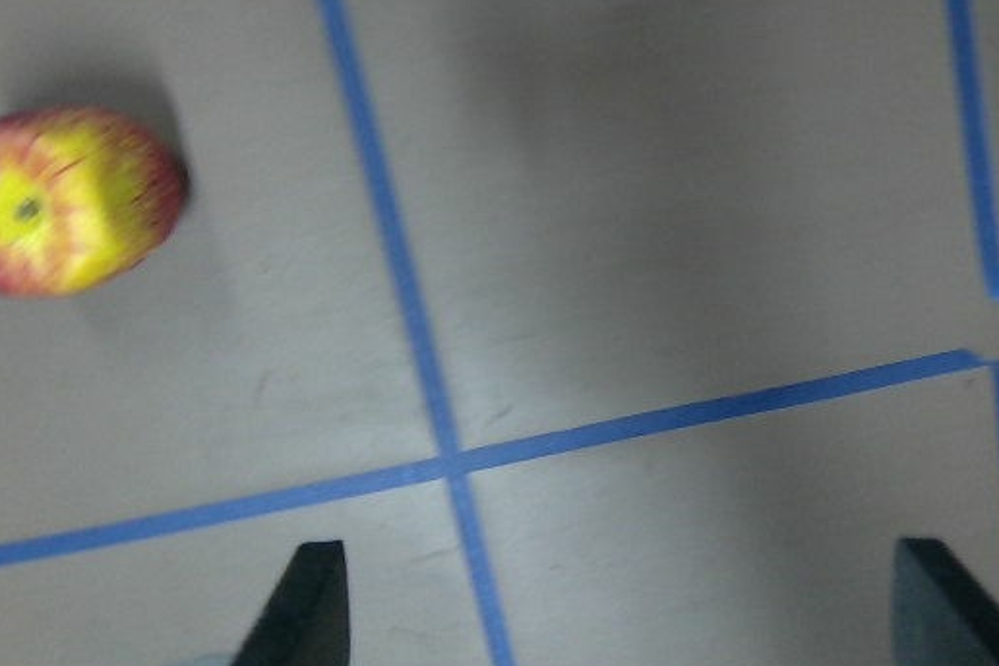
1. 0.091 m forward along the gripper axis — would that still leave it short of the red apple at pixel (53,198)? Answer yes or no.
yes
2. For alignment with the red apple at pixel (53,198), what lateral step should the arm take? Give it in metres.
left by 0.180
